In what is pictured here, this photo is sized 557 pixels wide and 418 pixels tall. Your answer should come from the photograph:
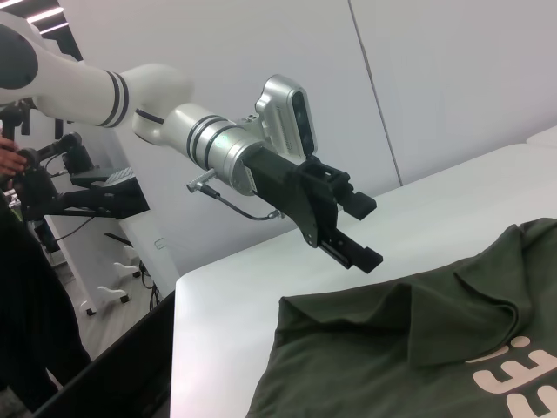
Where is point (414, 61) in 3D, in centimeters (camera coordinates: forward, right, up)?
(84.7, 20.8, 23.9)

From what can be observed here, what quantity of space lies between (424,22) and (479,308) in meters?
0.552

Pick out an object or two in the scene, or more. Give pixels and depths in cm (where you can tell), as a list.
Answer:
- cloth (392, 367): 41.2 cm
- person (17, 262)

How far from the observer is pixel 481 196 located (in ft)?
2.298

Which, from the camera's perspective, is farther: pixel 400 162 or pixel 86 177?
pixel 86 177

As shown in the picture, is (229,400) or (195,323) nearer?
(229,400)

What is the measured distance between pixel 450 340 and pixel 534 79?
63.2 cm

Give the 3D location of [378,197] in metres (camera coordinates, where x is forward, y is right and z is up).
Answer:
(0.859, 0.153, 0.023)

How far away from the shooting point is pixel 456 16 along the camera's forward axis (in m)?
0.837

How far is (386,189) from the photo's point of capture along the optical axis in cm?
89.1

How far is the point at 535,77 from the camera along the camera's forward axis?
875 mm

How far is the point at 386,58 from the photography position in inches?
33.09

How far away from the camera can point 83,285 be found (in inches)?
129.98

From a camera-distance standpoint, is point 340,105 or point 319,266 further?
point 340,105

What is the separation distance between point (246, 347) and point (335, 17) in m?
0.529

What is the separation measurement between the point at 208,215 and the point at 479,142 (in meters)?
0.470

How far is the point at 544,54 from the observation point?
0.867 meters

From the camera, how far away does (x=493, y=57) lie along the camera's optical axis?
859mm
